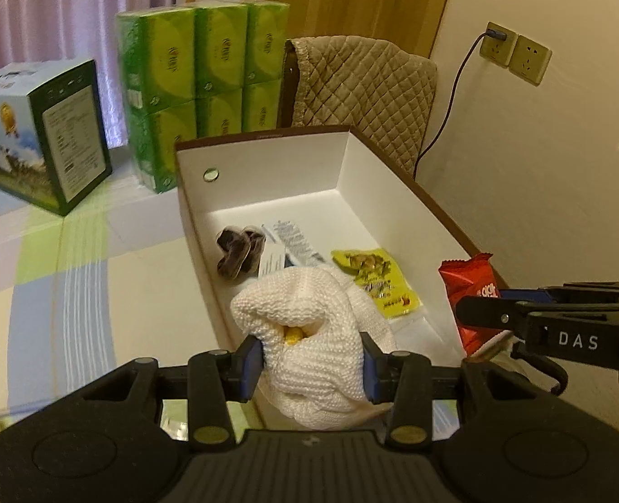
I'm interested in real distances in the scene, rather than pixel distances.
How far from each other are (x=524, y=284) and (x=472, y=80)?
0.504m

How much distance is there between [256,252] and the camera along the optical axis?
371 mm

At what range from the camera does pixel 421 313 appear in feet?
1.264

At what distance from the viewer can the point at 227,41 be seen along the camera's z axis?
0.390 metres

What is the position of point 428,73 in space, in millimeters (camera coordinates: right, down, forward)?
(289, -437, 707)

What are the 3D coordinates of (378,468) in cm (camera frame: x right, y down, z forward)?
(1.2, 3.9, 5.0)

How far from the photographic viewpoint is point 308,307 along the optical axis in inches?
5.00

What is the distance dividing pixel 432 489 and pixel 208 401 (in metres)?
0.053

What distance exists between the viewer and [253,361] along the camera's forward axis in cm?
11.4

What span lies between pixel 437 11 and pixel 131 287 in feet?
2.849

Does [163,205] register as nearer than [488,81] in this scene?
Yes

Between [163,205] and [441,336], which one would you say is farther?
[163,205]

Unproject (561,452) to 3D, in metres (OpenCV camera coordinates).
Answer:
(0.049, 0.039, 0.043)

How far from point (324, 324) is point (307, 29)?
624 mm

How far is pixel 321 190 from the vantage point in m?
0.519

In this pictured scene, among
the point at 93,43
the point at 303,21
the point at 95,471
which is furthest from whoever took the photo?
the point at 93,43

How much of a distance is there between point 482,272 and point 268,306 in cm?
14.8

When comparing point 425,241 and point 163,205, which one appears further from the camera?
point 163,205

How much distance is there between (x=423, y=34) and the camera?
2.206 feet

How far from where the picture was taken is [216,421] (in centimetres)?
6.5

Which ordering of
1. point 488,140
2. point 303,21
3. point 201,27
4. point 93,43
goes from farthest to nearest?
point 93,43 > point 488,140 > point 303,21 > point 201,27

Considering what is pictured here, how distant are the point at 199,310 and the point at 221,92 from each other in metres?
0.309

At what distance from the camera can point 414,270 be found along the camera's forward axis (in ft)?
1.320
